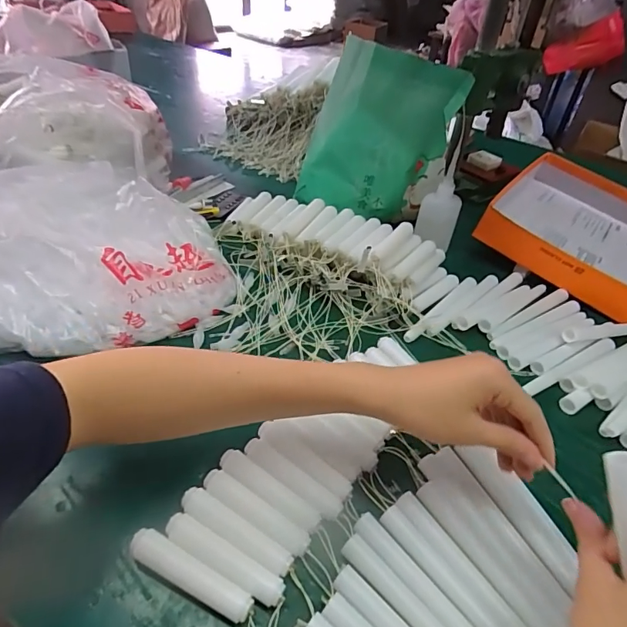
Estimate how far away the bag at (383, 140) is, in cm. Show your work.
Endpoints: (410, 52), (356, 213)
Real size: about 24.1 cm
Size in the image = sqrt((410 - 356)^2 + (213 - 52)^2) = 170 px
Focal length: about 450 px
Distance = focal length * real size / size in the image = 450 * 24.1 / 170 = 63.8 cm
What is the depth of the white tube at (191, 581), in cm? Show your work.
Endpoints: (133, 536), (248, 613)
Real size: about 9.0 cm
Size in the image = sqrt((248 - 133)^2 + (613 - 536)^2) = 138 px
Distance = focal length * real size / size in the image = 450 * 9.0 / 138 = 29.3 cm
